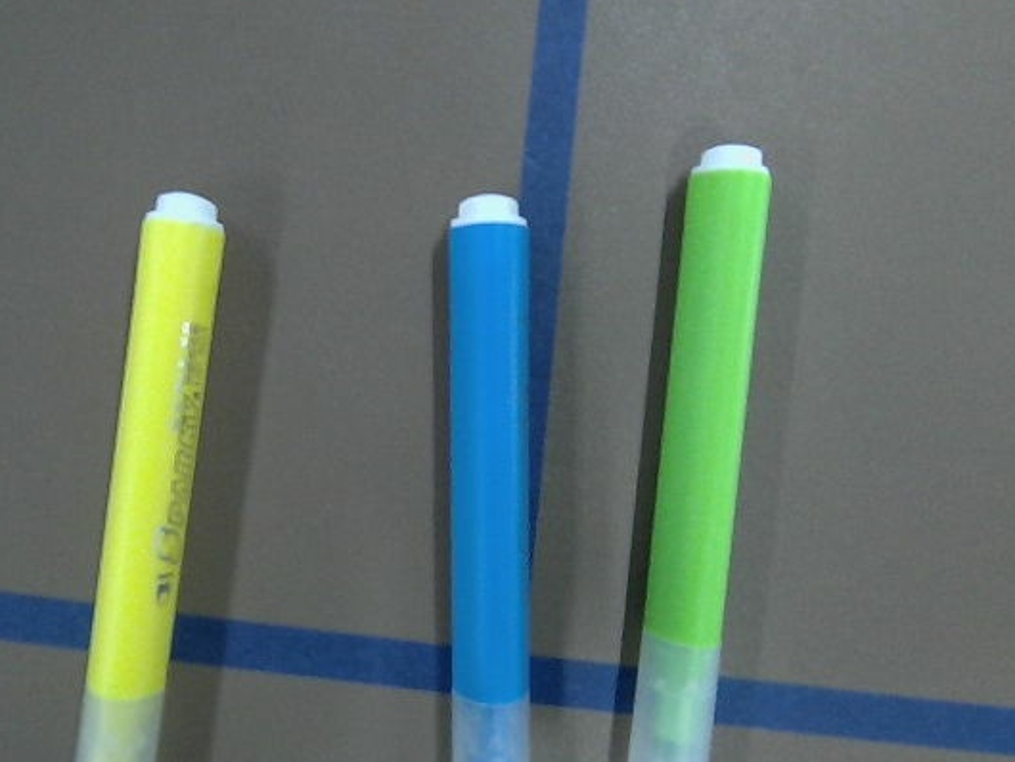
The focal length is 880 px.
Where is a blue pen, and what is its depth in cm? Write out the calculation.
Pixel: (489, 238)
Edges: (453, 517), (528, 516)
Size in the image = sqrt((528 - 453)^2 + (517 - 516)^2) = 75 px
Actual size ≈ 1.4 cm
Depth = focal length * actual size / size in the image = 880 * 1.4 / 75 = 16.4 cm
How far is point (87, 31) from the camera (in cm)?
18.1
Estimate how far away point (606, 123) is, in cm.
18.2
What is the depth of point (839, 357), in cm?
18.3
